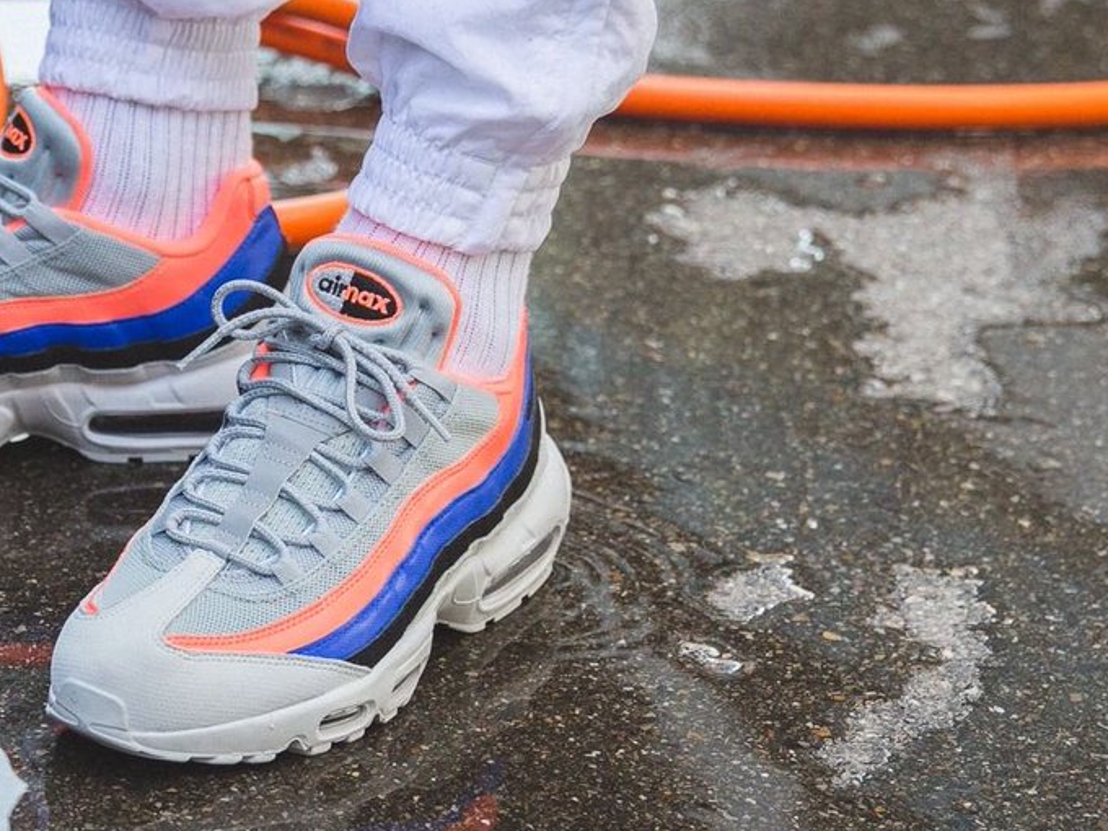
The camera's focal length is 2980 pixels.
I want to know how far the shoe's toe box @ column 180, row 680 is from the spot at pixel column 745, row 722.
9.2in
Tell me the distance between the spot at pixel column 747, row 403 and the spot at pixel column 543, row 782.
13.3in
What depth would a depth sensor at the camera report for the shoe's toe box @ column 180, row 680?
43.6in
What's the depth of the spot at pixel column 745, row 722 in this frame?
46.2in
the spot at pixel column 624, row 797 or the spot at pixel column 747, row 403 nearer to camera
the spot at pixel column 624, row 797
The spot at pixel column 543, row 782 — depth?
44.7in
